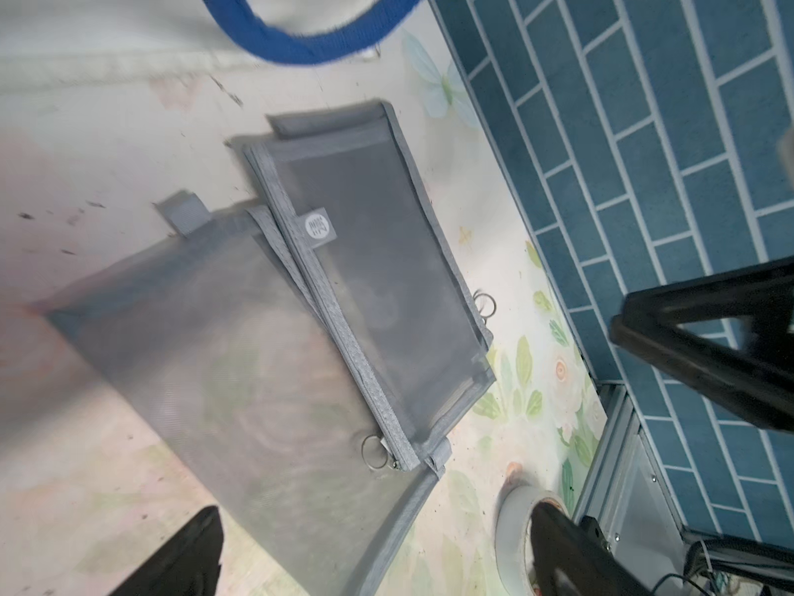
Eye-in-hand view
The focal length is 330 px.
Input: How big a vertical shift, in the tool frame, aims the gripper at the round white label?
Output: 4.0 cm up
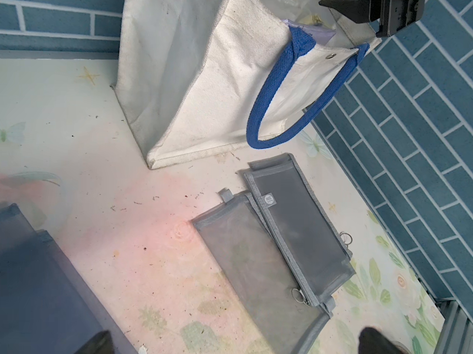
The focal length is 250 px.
Input: How big a vertical shift, in the tool frame, aims the gripper at the bag seen at (x=205, y=95)?
Output: 4.9 cm up
